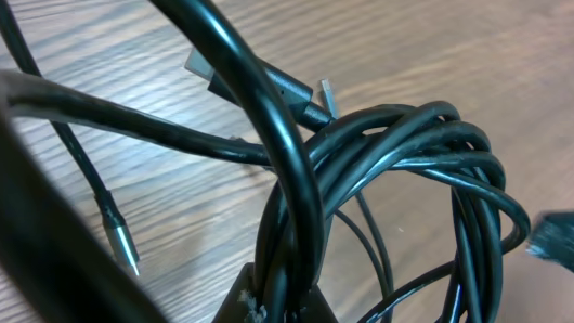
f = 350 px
<question>Estimate the distance between the camera and the spot at pixel 304,37. I need it in mm. Answer in JSON.</question>
<answer>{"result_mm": 315}</answer>
<question>Distance from the spot at pixel 33,30 to the spot at pixel 101,203? I need it in mm. Answer in JSON.</question>
<answer>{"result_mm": 124}</answer>
<question>whats closer to the camera the spot at pixel 101,203 or the spot at pixel 372,38
Answer in JSON.</question>
<answer>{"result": "spot at pixel 101,203"}</answer>
<question>Which one is deeper in the image, the spot at pixel 33,30 or the spot at pixel 484,218? Answer in JSON.</question>
<answer>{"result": "spot at pixel 33,30"}</answer>
<question>Which is further into the scene, the spot at pixel 63,73 or the spot at pixel 307,245? Answer in JSON.</question>
<answer>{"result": "spot at pixel 63,73"}</answer>
